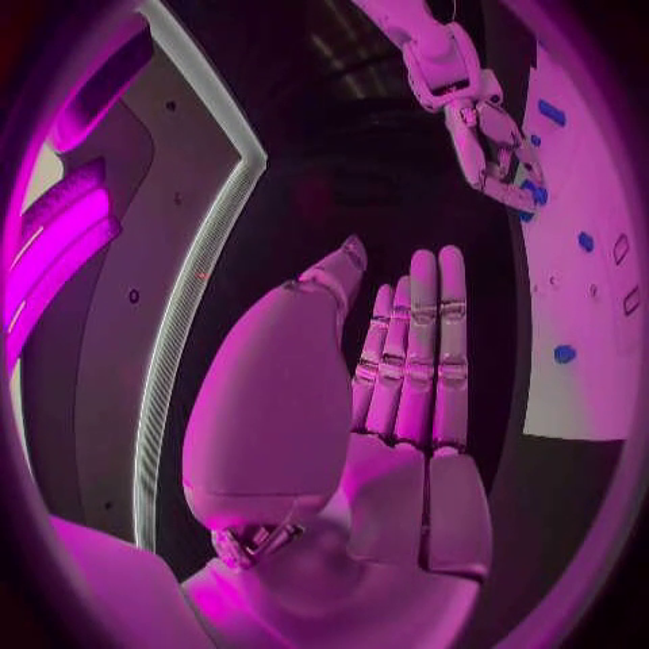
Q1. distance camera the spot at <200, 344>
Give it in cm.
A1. It's 108.5 cm away.

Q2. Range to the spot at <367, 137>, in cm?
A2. The camera is 97.1 cm from the spot at <367, 137>.

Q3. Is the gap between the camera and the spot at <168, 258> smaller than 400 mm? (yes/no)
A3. No.

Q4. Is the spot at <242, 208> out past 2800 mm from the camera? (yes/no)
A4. No.

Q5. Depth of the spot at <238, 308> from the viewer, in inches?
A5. I'd say 39.2 in.

